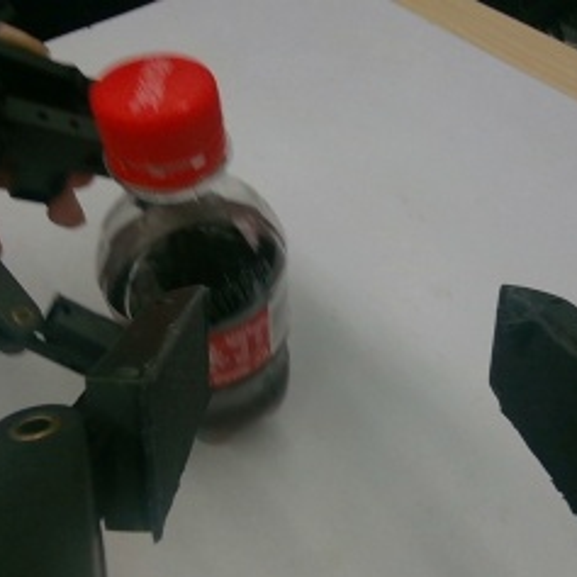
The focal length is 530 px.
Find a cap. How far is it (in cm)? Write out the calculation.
Pixel: (154, 103)
Opposite edges: (143, 56), (177, 188)
Apparent size = sqrt((177 - 143)^2 + (188 - 56)^2) = 136 px
Actual size ≈ 3.3 cm
Depth = focal length * actual size / apparent size = 530 * 3.3 / 136 = 12.9 cm
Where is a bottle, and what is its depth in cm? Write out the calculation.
Pixel: (191, 234)
Opposite edges: (101, 282), (268, 207)
Apparent size = sqrt((268 - 101)^2 + (282 - 207)^2) = 183 px
Actual size ≈ 5.5 cm
Depth = focal length * actual size / apparent size = 530 * 5.5 / 183 = 15.9 cm
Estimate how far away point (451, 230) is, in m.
0.333
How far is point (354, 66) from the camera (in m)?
0.436
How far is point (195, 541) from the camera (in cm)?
23.2
